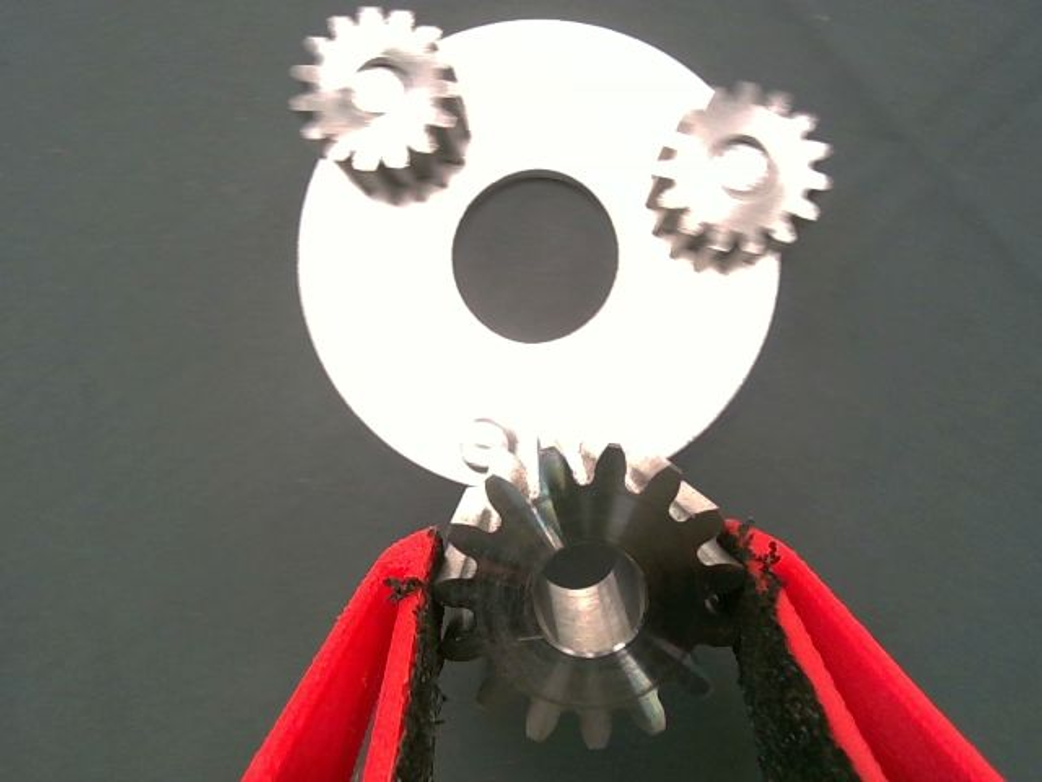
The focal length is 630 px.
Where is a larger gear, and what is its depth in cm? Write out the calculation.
Position in the image: (591, 582)
Opposite edges: (488, 691), (688, 486)
Size in pixels = √((688 - 488)² + (691 - 486)²) = 286 px
True size ≈ 4.0 cm
Depth = focal length · true size / size in pixels = 630 · 4.0 / 286 = 8.8 cm
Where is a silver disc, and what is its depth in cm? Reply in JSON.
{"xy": [565, 98], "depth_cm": 18.7}
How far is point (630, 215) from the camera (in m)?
0.186
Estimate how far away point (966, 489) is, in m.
0.187
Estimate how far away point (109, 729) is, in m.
0.188
